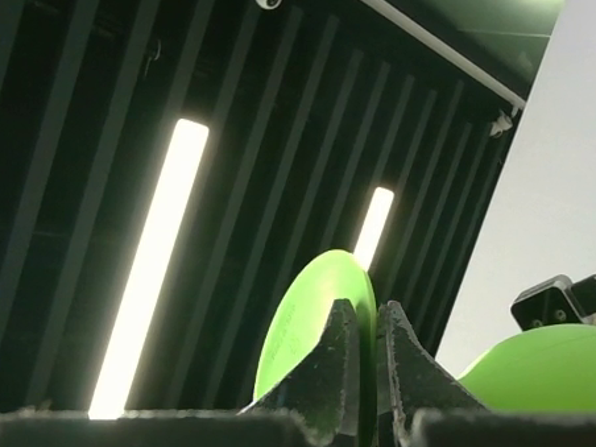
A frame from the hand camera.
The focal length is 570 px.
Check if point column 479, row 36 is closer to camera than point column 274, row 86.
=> No.
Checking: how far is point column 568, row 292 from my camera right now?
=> ~1.2 feet.
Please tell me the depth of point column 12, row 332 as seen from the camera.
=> ~5.8 feet.
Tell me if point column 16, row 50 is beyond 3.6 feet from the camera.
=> Yes.
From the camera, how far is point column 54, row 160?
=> ~5.6 feet.
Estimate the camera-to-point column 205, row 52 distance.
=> ~5.9 feet.
